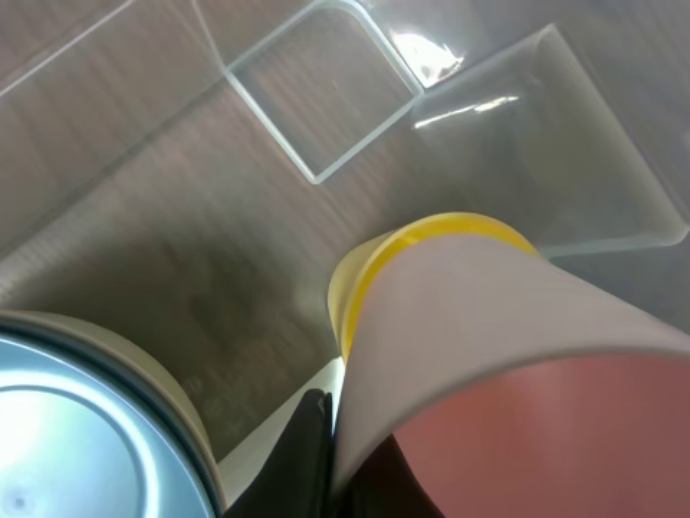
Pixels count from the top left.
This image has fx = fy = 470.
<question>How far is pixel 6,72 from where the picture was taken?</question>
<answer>20.5 cm.</answer>
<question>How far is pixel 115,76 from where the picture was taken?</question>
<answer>21.4 cm.</answer>
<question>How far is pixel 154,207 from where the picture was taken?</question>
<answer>22.1 cm.</answer>
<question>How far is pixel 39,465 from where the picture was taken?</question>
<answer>18.5 cm.</answer>
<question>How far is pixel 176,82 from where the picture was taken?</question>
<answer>22.0 cm.</answer>
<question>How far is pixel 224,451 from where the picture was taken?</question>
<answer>23.0 cm.</answer>
